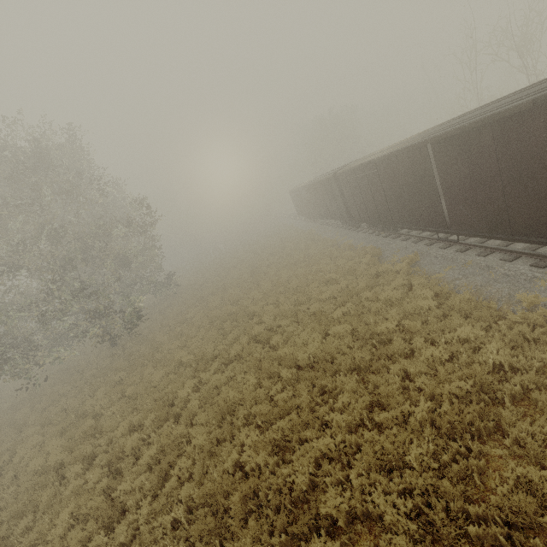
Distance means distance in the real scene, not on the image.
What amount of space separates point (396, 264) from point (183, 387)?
37.7ft

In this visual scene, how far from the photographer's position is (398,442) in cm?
545

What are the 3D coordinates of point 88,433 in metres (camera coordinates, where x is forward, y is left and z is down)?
(10.70, 7.24, 6.27)

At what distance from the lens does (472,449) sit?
197 inches

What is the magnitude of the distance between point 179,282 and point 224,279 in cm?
1371

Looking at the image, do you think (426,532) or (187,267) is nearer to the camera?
(426,532)

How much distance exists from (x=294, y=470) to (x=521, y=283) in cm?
847

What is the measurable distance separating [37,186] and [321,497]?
20.1m

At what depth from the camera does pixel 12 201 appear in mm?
15148

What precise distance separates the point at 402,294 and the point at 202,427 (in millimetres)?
8704

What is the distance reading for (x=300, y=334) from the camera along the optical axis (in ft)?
36.5

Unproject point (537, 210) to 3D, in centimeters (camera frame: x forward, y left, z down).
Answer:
(723, -697, -166)

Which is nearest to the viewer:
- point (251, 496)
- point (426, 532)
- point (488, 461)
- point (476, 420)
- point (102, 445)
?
point (426, 532)

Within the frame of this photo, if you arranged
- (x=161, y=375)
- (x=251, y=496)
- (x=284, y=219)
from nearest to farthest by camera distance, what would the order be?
(x=251, y=496) < (x=161, y=375) < (x=284, y=219)

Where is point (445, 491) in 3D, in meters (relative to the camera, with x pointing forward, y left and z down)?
(4.64, -2.92, 3.69)

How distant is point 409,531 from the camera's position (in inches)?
173

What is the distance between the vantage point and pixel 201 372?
11703 millimetres

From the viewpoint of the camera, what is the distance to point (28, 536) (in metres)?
7.54

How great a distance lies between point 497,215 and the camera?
838cm

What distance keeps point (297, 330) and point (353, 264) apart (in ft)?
22.0

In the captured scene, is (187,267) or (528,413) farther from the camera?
(187,267)

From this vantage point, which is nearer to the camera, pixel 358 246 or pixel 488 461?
pixel 488 461
